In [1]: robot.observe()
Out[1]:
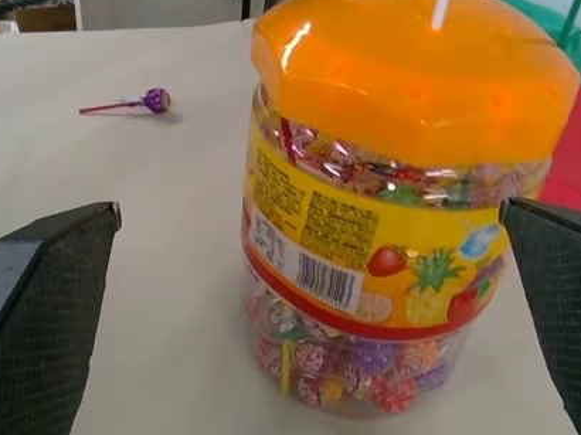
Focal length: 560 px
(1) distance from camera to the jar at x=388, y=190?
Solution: 8.6 inches
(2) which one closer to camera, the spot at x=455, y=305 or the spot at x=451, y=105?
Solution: the spot at x=451, y=105
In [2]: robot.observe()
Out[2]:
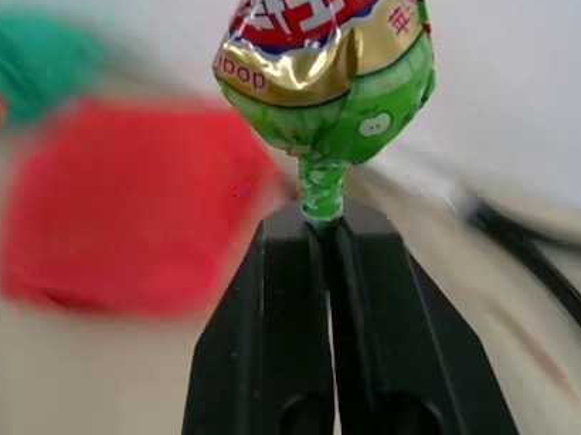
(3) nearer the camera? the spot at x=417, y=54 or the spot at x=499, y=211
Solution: the spot at x=417, y=54
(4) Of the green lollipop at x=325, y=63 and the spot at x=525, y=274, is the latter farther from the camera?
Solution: yes
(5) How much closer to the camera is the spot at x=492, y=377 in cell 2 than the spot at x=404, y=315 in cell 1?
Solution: 7.7 inches
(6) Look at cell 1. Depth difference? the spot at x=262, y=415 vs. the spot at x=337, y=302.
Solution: 2.1 inches
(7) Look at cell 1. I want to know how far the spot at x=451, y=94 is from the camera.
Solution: 7.8 inches
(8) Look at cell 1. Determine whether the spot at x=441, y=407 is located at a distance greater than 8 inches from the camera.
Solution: yes
